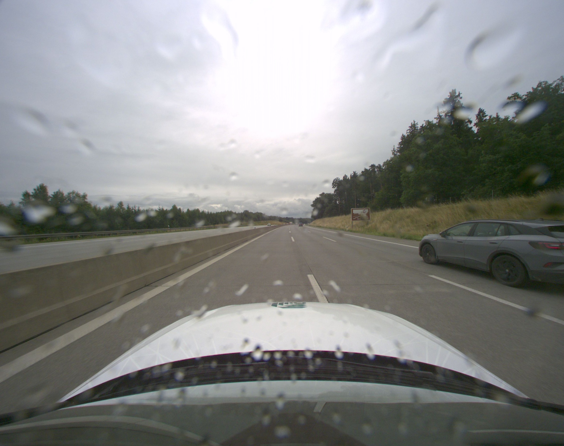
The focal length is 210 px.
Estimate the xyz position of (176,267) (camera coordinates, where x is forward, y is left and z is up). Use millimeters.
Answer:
(6694, 3487, -1418)

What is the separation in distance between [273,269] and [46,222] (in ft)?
223

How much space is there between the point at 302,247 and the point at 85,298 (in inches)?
423

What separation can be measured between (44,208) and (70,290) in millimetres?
68080

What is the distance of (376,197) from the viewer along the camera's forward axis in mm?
65891

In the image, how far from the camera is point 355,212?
132ft

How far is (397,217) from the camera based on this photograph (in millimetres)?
32665

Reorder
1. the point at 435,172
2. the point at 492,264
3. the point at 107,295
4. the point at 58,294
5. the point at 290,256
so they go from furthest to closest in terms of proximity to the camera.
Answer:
the point at 435,172 → the point at 290,256 → the point at 492,264 → the point at 107,295 → the point at 58,294

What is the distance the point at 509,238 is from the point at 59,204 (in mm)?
76273

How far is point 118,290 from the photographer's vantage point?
4395mm

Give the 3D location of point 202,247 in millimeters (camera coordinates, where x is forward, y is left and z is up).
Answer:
(9175, 3642, -1105)

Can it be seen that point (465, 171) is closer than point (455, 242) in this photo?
No

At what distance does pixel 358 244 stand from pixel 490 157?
70.2 feet

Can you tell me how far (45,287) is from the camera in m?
3.14

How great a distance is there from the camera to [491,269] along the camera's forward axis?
5.49m

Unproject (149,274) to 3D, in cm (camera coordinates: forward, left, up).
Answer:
(541, 349, -134)

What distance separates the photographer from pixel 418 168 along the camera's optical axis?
41.5m

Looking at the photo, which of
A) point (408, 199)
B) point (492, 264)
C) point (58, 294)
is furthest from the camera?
point (408, 199)

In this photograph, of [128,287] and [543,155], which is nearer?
[128,287]

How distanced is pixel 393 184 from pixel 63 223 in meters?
80.8

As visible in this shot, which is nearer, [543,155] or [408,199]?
[543,155]

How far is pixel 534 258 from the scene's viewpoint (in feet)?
14.8

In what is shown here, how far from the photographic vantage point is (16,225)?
43.4m
